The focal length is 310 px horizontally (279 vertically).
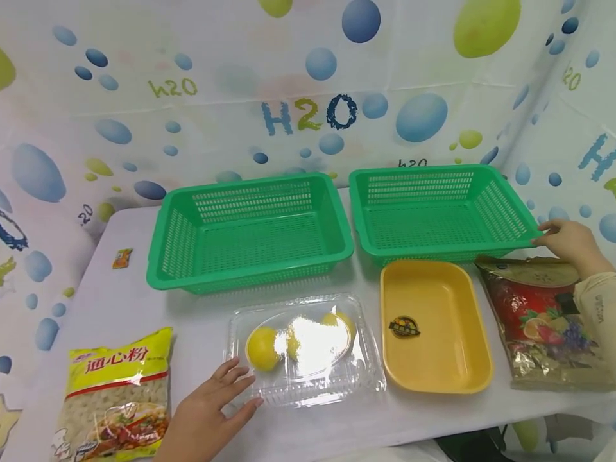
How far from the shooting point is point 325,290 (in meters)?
0.605

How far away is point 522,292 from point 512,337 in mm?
91

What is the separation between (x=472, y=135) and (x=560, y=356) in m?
0.553

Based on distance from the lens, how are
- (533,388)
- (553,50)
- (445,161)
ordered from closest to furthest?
(533,388), (553,50), (445,161)

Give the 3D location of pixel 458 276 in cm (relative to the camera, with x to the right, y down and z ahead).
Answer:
(29.6, 9.9, 57.5)

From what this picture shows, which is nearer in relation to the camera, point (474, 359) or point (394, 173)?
point (474, 359)

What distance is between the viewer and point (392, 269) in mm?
591

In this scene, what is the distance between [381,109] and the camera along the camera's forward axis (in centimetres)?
65.4

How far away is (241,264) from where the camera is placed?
0.649 metres

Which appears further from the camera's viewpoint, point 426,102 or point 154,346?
point 426,102

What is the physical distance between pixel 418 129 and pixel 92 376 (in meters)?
0.781

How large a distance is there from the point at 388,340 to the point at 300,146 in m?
0.500

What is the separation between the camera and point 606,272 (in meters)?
0.355

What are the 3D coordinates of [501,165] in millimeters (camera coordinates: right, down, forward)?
(526, -198, 777)

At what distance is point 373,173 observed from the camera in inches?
26.73

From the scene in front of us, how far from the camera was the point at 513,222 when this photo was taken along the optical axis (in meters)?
0.591

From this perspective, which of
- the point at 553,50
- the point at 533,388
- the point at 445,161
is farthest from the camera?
the point at 445,161

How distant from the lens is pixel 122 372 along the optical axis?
19.01 inches

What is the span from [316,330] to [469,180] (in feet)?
1.717

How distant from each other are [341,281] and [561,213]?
0.500 meters

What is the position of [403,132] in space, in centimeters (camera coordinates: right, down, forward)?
(22.5, -25.8, 69.9)

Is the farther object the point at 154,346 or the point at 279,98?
the point at 279,98

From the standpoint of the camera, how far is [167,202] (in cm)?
64.1
